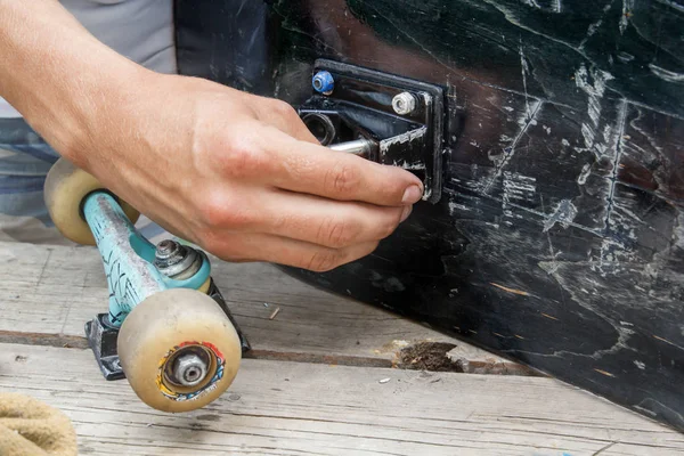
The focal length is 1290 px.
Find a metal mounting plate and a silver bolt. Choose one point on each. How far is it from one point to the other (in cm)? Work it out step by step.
Metal mounting plate: pixel (383, 120), depth: about 63.7 cm
Silver bolt: pixel (177, 260), depth: about 62.2 cm
Offset in the image plane: about 12.1 cm
Depth offset = 63.7 - 62.2 = 1.5 cm
Total distance = sqrt(offset in the image plane^2 + depth offset^2) = sqrt(12.1^2 + 1.5^2) = 12.2 cm
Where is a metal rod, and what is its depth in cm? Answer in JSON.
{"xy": [356, 147], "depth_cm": 62.4}
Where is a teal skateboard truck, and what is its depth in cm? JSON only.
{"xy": [149, 300], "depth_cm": 58.2}
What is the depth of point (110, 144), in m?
0.598
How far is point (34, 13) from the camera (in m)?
0.629
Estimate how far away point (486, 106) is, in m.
0.605
